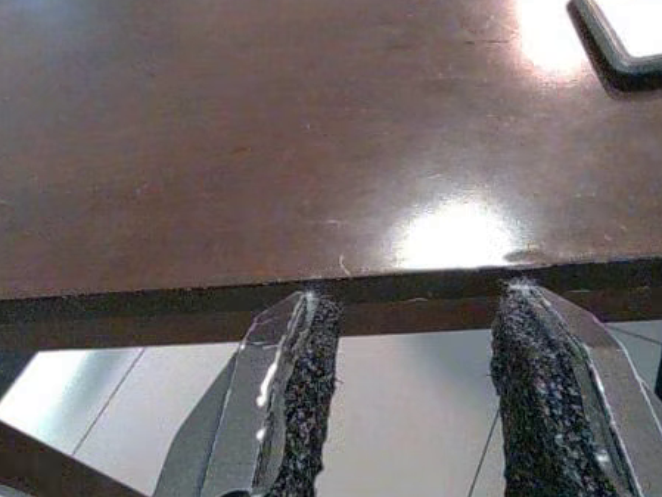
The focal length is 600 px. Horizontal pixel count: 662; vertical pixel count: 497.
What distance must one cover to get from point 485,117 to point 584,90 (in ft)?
0.112

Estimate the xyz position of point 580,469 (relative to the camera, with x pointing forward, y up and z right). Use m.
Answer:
(0.069, -0.026, 0.029)

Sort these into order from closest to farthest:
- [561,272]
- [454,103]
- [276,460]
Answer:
1. [276,460]
2. [561,272]
3. [454,103]

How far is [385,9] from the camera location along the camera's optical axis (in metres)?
0.238

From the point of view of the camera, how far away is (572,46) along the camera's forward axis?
0.208m

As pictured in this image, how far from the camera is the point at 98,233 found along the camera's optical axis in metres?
0.190

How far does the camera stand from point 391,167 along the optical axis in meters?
0.187

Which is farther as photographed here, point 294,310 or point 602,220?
point 602,220

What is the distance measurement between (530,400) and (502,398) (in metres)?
0.018

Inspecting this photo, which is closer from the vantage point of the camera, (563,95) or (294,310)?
(294,310)

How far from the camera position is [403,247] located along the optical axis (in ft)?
0.550

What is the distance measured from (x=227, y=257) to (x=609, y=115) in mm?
126

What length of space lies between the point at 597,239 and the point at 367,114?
86 mm

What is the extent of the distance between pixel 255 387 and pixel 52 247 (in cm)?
13.7

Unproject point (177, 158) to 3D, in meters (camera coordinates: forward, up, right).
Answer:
(0.204, 0.030, -0.052)

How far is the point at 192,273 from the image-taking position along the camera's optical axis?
0.571 ft

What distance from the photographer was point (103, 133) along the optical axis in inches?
8.62

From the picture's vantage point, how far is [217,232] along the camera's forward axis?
7.16 inches

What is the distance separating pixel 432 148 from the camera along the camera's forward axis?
18.9 centimetres

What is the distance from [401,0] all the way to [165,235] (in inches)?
5.38

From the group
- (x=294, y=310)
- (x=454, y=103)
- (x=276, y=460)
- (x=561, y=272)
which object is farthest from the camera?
(x=454, y=103)

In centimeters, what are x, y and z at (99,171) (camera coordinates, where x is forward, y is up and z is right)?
(20.7, 2.6, -7.9)

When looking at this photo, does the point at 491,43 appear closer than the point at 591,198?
No
